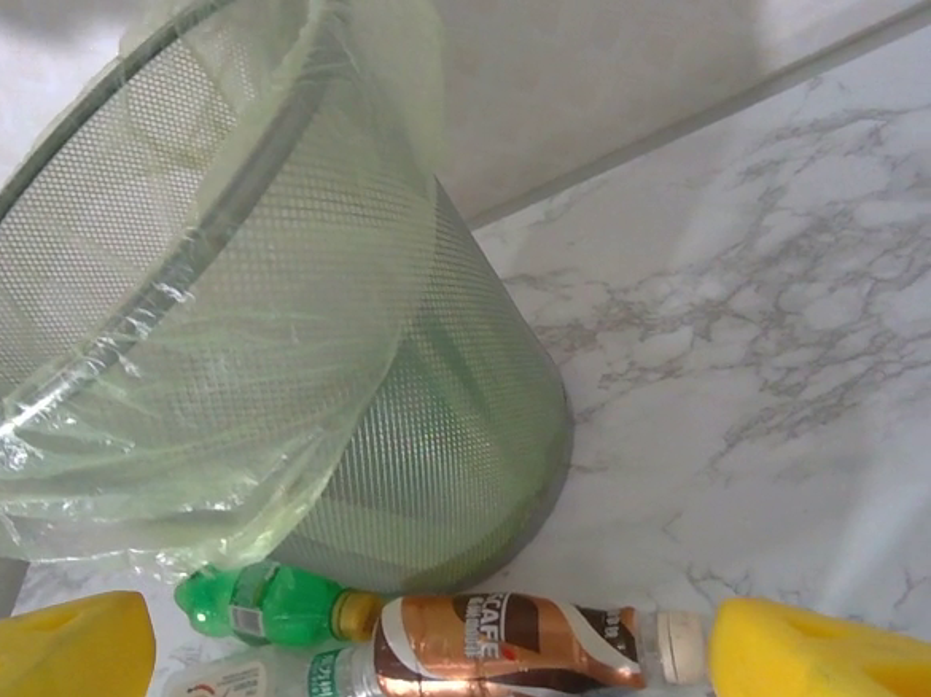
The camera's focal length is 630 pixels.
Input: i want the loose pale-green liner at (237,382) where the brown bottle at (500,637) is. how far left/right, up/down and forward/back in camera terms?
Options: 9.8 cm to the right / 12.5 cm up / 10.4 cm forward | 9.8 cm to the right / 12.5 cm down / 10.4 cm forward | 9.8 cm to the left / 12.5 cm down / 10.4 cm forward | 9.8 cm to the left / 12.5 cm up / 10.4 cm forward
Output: 9.8 cm to the right / 12.5 cm down / 10.4 cm forward
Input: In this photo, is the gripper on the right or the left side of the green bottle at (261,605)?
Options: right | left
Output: right
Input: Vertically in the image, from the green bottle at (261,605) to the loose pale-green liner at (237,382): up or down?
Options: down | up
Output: up
